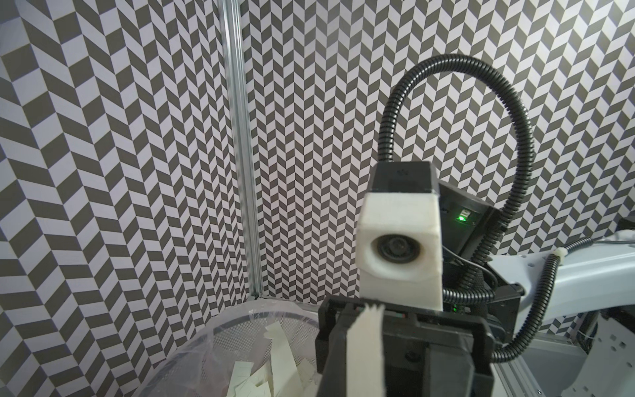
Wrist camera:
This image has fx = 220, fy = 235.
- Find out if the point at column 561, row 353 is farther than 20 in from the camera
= yep
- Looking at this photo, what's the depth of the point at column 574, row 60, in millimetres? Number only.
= 429
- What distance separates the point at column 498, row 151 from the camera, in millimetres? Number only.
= 514
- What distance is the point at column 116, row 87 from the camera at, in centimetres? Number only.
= 29.2
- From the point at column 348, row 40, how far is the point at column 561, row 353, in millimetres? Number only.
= 937
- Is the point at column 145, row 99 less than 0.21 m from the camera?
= nope
